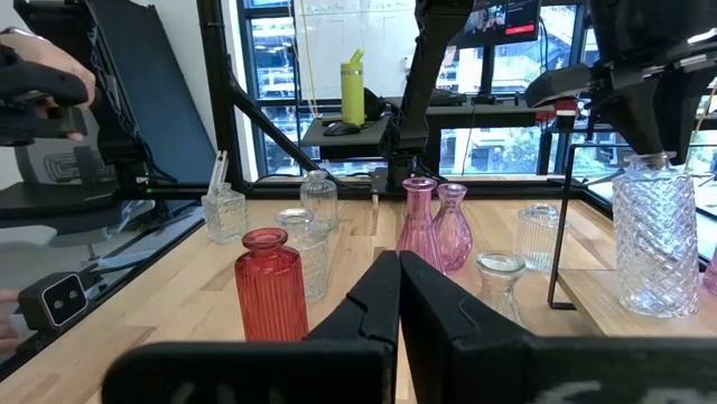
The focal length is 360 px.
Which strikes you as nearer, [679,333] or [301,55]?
[679,333]

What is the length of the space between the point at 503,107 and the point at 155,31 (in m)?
3.016

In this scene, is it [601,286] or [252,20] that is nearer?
[601,286]

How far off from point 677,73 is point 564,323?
0.249 m

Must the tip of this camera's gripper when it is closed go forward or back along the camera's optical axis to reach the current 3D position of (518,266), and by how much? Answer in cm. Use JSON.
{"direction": "forward", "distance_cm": 16.0}

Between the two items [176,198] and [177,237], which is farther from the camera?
[176,198]

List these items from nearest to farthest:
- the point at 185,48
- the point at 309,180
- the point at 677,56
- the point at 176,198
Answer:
the point at 677,56 < the point at 309,180 < the point at 176,198 < the point at 185,48

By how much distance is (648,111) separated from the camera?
0.955 feet

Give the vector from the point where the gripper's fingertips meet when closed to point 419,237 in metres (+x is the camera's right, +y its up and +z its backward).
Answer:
(0.044, -0.017, -0.273)

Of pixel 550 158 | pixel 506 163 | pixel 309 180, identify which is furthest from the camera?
pixel 506 163

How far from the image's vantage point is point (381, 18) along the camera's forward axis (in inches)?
116.57

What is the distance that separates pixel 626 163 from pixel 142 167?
87.1cm

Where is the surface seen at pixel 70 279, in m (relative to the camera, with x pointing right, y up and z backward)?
(-0.323, -0.084, -0.391)

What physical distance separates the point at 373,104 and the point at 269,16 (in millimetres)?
2625

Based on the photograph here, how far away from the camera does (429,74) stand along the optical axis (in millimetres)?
598

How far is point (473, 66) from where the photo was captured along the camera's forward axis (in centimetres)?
144.4

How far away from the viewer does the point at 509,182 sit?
805 mm

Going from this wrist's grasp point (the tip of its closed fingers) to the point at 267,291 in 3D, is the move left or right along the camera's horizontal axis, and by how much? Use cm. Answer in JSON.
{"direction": "left", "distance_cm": 8.6}

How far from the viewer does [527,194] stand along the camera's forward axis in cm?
77.1

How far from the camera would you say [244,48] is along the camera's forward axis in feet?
11.421

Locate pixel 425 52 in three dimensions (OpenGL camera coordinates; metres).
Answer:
(0.091, 0.235, -0.566)

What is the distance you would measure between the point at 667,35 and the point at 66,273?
60.4 centimetres

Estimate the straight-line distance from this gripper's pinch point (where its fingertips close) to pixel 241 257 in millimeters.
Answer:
203

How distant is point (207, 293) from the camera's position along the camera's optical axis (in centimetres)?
44.8

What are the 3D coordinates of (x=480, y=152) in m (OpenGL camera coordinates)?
(0.893, 0.403, -2.878)

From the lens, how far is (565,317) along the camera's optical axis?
0.387 m

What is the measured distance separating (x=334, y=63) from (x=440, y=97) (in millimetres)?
2162
